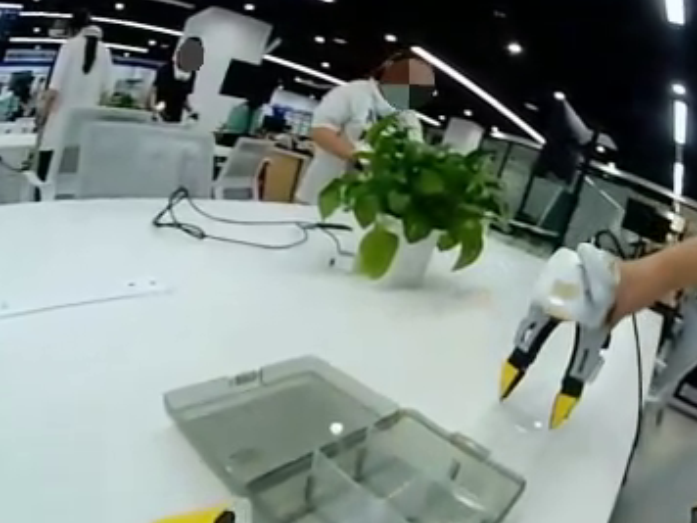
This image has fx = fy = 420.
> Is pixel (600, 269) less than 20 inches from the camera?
yes
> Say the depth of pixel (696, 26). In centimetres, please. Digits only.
205.1
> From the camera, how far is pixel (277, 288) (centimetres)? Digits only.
63.9
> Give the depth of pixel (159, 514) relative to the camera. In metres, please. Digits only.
0.213
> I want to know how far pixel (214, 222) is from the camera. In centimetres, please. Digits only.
94.9
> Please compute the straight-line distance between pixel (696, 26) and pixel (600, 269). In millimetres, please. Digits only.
3578
